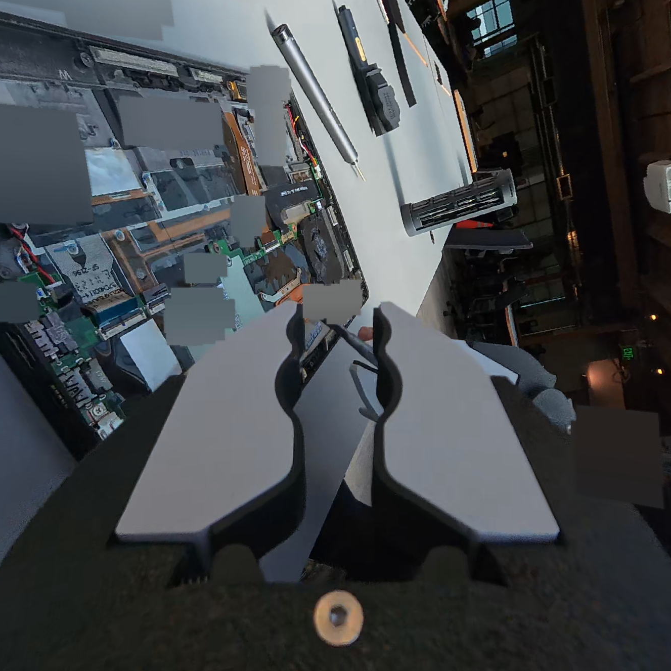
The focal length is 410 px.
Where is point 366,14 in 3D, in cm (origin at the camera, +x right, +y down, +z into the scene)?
(6.0, -60.1, 76.8)

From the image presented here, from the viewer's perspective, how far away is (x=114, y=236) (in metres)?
0.178

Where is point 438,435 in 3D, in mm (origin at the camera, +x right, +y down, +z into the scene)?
(20, 19, 78)

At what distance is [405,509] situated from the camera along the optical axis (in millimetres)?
68

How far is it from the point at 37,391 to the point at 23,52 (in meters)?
0.132

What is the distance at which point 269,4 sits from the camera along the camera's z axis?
0.388 metres

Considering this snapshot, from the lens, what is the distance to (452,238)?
167.9 cm

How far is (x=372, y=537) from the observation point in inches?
12.96

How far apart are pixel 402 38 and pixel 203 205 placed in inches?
50.26

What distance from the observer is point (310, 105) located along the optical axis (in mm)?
432

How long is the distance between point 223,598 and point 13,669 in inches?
0.98

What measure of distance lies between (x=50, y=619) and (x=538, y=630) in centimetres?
6.1

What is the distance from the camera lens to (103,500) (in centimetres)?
6.7

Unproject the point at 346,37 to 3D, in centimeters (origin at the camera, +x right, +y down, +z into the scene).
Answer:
(1.7, -43.4, 59.7)

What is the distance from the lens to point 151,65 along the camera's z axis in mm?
219

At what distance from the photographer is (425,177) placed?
1.013 meters
